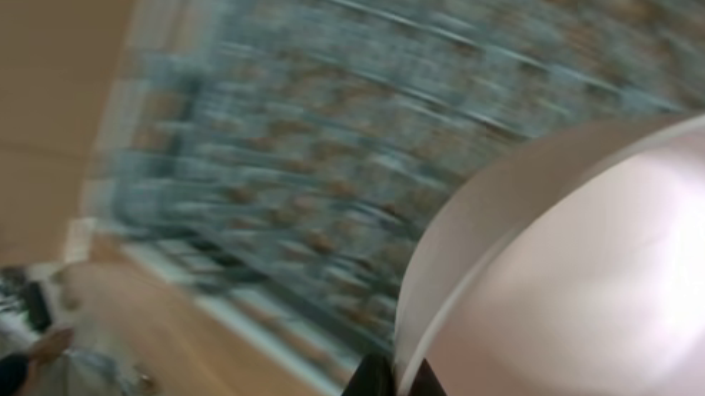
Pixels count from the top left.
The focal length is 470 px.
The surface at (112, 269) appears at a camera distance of 57.8 cm.
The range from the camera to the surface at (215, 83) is 46.3 cm.
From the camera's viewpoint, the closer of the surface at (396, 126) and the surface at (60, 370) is the surface at (396, 126).
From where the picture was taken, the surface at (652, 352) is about 13.2 cm away.
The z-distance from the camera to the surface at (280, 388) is 45.3 cm.
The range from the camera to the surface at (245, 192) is 44.8 cm.
